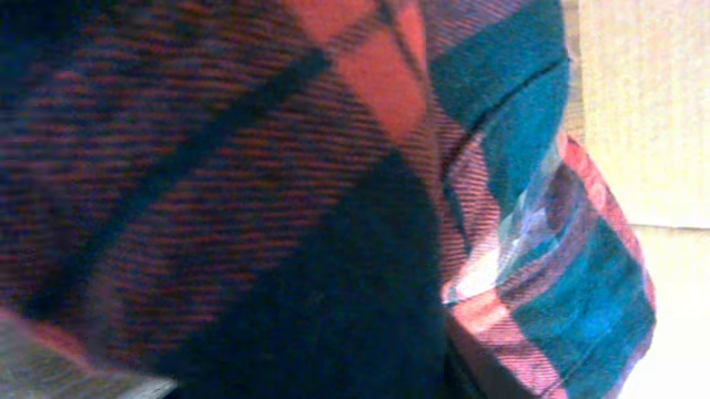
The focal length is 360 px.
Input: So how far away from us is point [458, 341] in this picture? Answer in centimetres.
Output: 7.0 cm
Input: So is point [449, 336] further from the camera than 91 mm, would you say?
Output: No
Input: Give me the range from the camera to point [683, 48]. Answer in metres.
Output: 0.210 m
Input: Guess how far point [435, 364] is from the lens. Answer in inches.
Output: 2.8 in
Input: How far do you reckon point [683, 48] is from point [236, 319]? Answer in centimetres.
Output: 28.3 cm
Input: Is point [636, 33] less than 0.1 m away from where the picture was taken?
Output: No
